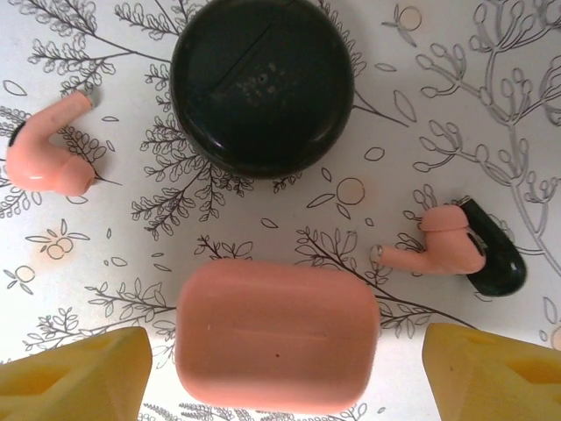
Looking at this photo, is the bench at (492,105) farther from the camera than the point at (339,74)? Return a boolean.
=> true
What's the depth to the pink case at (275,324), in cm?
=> 9.0 cm
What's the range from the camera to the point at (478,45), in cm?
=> 10.4 cm
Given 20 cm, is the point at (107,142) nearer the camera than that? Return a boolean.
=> true
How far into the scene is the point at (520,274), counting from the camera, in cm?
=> 10.2 cm
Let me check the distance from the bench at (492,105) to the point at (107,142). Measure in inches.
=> 4.8 in
